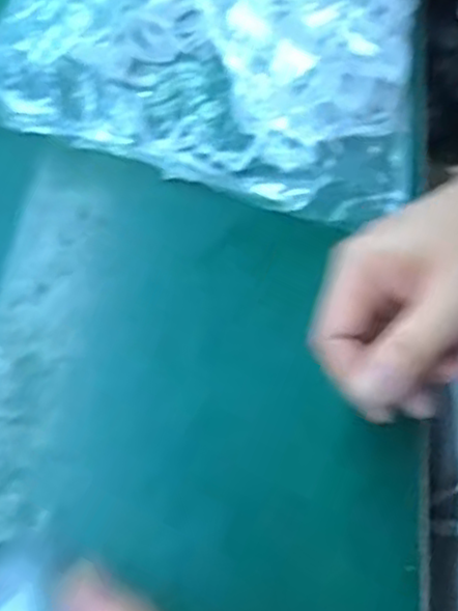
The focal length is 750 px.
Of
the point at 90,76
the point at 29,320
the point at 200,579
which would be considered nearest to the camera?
the point at 200,579

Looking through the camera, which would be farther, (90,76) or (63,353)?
(90,76)

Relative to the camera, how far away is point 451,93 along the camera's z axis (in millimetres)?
819

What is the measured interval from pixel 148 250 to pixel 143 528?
0.156 meters

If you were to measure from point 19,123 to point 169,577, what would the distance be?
0.911 feet

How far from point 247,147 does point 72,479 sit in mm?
227

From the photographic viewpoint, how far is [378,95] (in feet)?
1.597

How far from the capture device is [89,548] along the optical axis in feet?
1.290

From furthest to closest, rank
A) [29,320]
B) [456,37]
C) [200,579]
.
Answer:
1. [456,37]
2. [29,320]
3. [200,579]

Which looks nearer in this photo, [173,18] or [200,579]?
[200,579]

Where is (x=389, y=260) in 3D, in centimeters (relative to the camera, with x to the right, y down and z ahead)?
(7.5, -2.1, 35.1)

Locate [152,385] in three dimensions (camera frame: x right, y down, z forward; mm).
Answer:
(-42, 42, 418)

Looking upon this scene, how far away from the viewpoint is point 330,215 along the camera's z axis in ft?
1.489

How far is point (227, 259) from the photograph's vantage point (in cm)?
44.9

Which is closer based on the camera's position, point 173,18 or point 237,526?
point 237,526

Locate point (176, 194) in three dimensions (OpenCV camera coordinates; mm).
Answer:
(-33, -70, 466)

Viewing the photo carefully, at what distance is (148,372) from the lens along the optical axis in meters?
0.420

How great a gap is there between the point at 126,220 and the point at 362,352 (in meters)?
0.182

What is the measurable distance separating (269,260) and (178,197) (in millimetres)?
72

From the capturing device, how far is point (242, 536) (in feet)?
1.310

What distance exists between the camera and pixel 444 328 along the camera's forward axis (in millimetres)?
341

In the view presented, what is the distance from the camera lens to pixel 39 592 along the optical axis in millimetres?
295

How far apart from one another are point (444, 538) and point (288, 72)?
1.058ft
